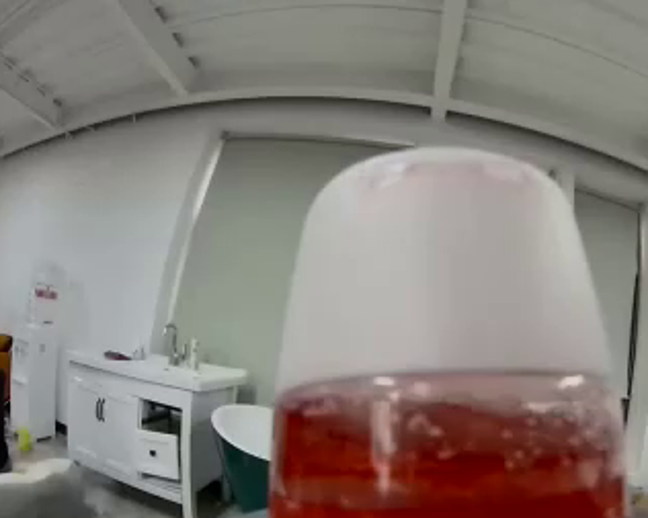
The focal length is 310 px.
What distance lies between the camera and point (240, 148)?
2550mm

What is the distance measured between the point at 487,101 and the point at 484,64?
0.766ft

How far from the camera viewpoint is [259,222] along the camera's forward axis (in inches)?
90.26

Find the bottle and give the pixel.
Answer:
(452, 504)

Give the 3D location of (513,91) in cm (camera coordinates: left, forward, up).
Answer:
(-110.9, 175.3, 118.4)

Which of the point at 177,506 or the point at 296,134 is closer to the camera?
the point at 177,506

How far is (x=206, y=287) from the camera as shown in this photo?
7.372ft

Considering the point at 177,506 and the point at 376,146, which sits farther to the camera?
the point at 376,146

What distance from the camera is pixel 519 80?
5.480 feet

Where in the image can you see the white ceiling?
[603,15]

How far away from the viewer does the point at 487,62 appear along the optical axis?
168.4cm

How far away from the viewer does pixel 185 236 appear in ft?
7.85

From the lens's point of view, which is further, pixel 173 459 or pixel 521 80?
pixel 521 80

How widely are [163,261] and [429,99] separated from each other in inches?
79.25

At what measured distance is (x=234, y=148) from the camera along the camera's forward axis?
2.57 metres

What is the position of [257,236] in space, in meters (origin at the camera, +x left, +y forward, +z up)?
(0.450, 2.261, 0.156)

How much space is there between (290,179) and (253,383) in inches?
55.26

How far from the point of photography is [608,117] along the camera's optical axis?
151.6cm

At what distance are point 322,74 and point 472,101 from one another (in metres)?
0.99
